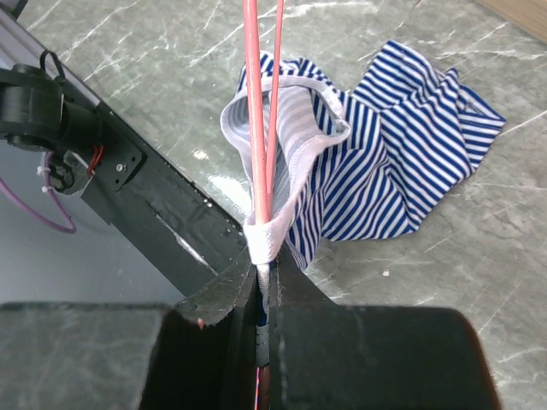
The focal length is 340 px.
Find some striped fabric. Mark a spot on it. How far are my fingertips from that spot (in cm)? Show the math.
Where the fingertips would meet: pixel (267, 245), depth ≈ 14.9 cm
Striped fabric: pixel (424, 131), depth ≈ 34.5 cm
Ahead = object depth - fingertip depth = 34.5 - 14.9 = 19.6 cm
Right of the fingertips ≈ 15.4 cm
Down from the fingertips ≈ -9.2 cm
Straight-line distance = sqrt(ahead^2 + right^2 + down^2) = sqrt(19.6^2 + 15.4^2 + (-9.2)^2) = 26.6 cm
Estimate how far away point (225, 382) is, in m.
0.061
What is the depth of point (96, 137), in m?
0.464
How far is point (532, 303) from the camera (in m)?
0.354
